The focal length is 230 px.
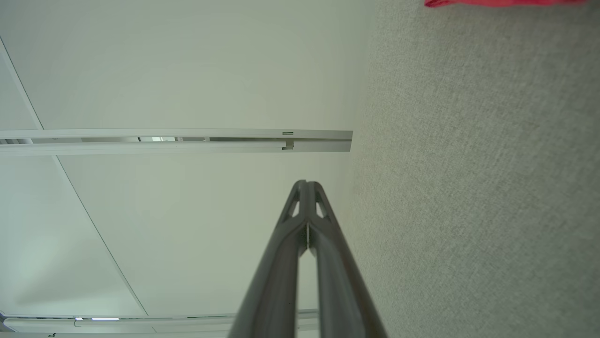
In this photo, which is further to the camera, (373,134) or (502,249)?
(373,134)

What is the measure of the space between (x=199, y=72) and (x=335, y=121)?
30.7cm

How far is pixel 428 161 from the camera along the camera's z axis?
0.660 ft

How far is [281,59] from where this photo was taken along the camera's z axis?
0.468 m

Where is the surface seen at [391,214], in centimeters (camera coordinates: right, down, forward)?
(10.7, 5.4, 26.8)

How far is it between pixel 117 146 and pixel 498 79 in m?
0.660

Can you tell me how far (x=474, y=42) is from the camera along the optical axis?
151 millimetres

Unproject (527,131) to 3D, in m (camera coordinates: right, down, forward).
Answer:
(0.122, -0.019, 0.119)

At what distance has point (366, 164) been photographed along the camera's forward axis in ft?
1.162

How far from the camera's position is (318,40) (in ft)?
1.505

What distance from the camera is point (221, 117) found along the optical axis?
51.1 centimetres

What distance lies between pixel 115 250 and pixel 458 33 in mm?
884

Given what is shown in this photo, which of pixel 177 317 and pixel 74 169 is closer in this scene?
pixel 74 169

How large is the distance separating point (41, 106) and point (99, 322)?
2.573 ft

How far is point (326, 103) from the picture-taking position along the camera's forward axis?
51.5 cm

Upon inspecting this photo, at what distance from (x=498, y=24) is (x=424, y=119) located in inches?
3.32

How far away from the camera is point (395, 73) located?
0.864 ft

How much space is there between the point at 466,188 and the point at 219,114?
1.548 ft

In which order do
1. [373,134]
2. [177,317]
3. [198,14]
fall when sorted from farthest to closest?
1. [177,317]
2. [198,14]
3. [373,134]

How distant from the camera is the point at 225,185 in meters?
0.590

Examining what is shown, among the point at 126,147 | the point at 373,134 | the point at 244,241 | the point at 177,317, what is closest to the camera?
the point at 373,134

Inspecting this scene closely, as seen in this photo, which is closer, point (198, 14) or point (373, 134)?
point (373, 134)

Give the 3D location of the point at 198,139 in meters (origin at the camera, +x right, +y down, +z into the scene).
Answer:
(-0.232, -0.065, 0.531)
